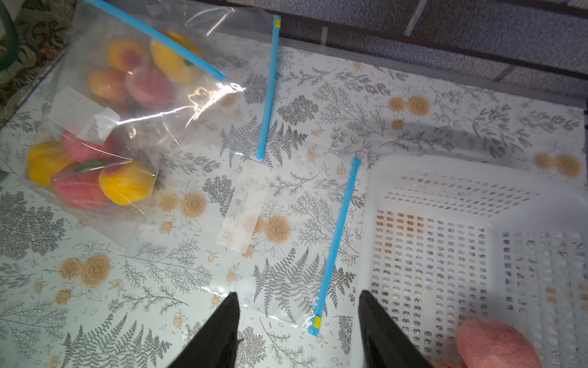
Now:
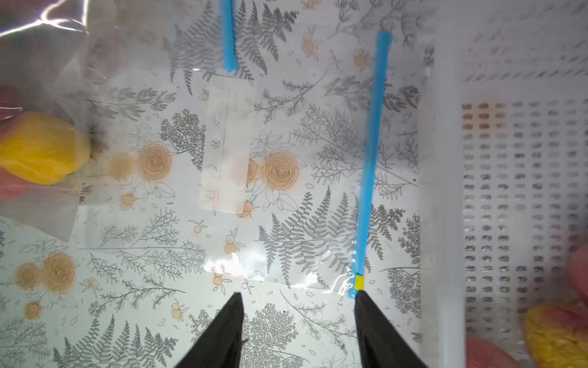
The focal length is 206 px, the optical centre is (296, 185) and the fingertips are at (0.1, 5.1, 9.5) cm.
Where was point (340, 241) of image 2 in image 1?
[309, 288]
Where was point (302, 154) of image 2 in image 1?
[294, 221]
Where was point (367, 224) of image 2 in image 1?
[329, 279]
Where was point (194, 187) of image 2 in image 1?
[217, 228]
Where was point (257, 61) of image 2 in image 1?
[277, 156]
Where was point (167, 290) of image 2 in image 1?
[175, 301]
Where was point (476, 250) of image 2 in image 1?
[399, 313]
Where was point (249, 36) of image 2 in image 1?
[275, 141]
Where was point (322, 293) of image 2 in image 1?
[290, 325]
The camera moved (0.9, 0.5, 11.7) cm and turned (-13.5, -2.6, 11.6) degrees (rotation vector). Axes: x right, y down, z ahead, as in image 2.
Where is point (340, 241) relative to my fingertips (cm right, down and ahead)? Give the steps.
Same point in image 1: (309, 288)
Lens distortion: small, but non-square pixels can throw off triangulation
Depth ≈ 22.2 cm
Right of the camera ≈ 4.7 cm
Down from the camera ≈ 5.6 cm
Offset = (right, down, depth) − fingertips = (4.7, 5.6, 22.2) − (0.1, 5.1, 9.5) = (4.6, 0.5, 12.7) cm
Between the fingers? no
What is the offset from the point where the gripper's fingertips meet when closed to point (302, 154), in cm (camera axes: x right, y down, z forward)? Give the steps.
Same point in image 1: (294, 221)
Lens distortion: small, but non-square pixels can throw off triangulation
Depth ≈ 22.6 cm
Right of the camera ≈ 0.6 cm
Down from the camera ≈ -3.2 cm
Offset = (right, down, depth) − fingertips = (0.6, -3.2, 22.6) − (0.1, 5.1, 9.5) = (0.5, -8.3, 13.1) cm
Between the fingers? no
